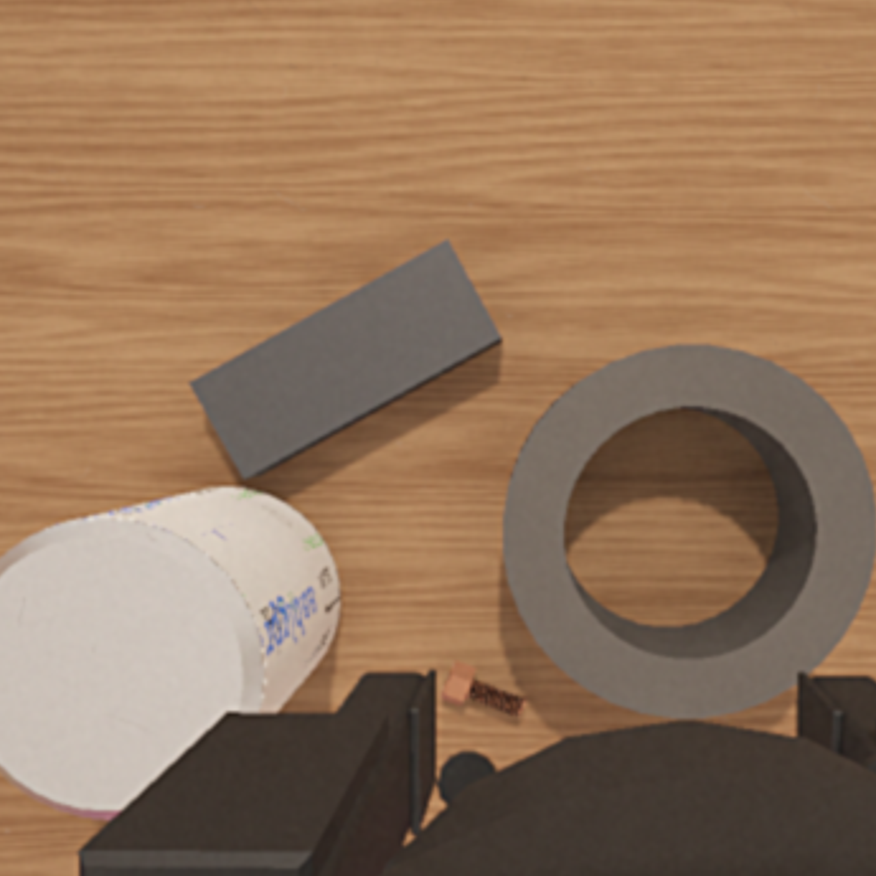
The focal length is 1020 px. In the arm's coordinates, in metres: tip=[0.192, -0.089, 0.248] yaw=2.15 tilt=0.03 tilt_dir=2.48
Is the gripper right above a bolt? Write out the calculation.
Bolt: at (486, 694)
Where the gripper would land: (568, 560)
Offset right in the image ≈ -0.028 m
Offset up in the image ≈ -0.045 m
Image right, in the arm's axes = (cos(yaw), sin(yaw)) = (cos(2.15), sin(2.15)) = (-0.547, 0.837)
Image up, in the arm's axes = (-sin(yaw), cos(yaw)) = (-0.837, -0.547)
Move = offset right × image right + offset up × image up = -0.028 × (-0.547, 0.837) + (-0.045) × (-0.837, -0.547) = (0.053, 0.001) m
New position = tip + move = (0.192, -0.089) + (0.053, 0.001) = (0.245, -0.088) m
Distance to move = √(0.053² + 0.001²) = 0.053 m
Lined up (within 0.02 m)? 0.053 ≥ 0.02, so no
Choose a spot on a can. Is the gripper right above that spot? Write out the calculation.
Can: at (138, 641)
Where the gripper would land: (568, 560)
Offset right in the image ≈ -0.106 m
Offset up in the image ≈ -0.003 m
Image right, in the arm's axes = (cos(yaw), sin(yaw)) = (cos(2.15), sin(2.15)) = (-0.547, 0.837)
Image up, in the arm's axes = (-sin(yaw), cos(yaw)) = (-0.837, -0.547)
Move = offset right × image right + offset up × image up = -0.106 × (-0.547, 0.837) + (-0.003) × (-0.837, -0.547) = (0.060, -0.087) m
New position = tip + move = (0.192, -0.089) + (0.060, -0.087) = (0.252, -0.176) m
Distance to move = √(0.060² + (-0.087)²) = 0.106 m
Lined up (within 0.02 m)? 0.106 ≥ 0.02, so no
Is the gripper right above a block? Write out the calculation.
Block: at (346, 361)
Where the gripper would land: (568, 560)
Offset right in the image ≈ -0.071 m
Offset up in the image ≈ 0.067 m
Image right, in the arm's axes = (cos(yaw), sin(yaw)) = (cos(2.15), sin(2.15)) = (-0.547, 0.837)
Image up, in the arm's axes = (-sin(yaw), cos(yaw)) = (-0.837, -0.547)
Move = offset right × image right + offset up × image up = -0.071 × (-0.547, 0.837) + 0.067 × (-0.837, -0.547) = (-0.017, -0.096) m
New position = tip + move = (0.192, -0.089) + (-0.017, -0.096) = (0.175, -0.185) m
Distance to move = √((-0.017)² + (-0.096)²) = 0.097 m
Lined up (within 0.02 m)? 0.097 ≥ 0.02, so no
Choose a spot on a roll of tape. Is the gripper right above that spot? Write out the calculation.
Roll of tape: at (783, 595)
Where the gripper would land: (568, 560)
Offset right in the image ≈ 0.066 m
Offset up in the image ≈ -0.006 m
Image right, in the arm's axes = (cos(yaw), sin(yaw)) = (cos(2.15), sin(2.15)) = (-0.547, 0.837)
Image up, in the arm's axes = (-sin(yaw), cos(yaw)) = (-0.837, -0.547)
Move = offset right × image right + offset up × image up = 0.066 × (-0.547, 0.837) + (-0.006) × (-0.837, -0.547) = (-0.031, 0.059) m
New position = tip + move = (0.192, -0.089) + (-0.031, 0.059) = (0.161, -0.030) m
Distance to move = √((-0.031)² + 0.059²) = 0.067 m
Lined up (within 0.02 m)? 0.067 ≥ 0.02, so no
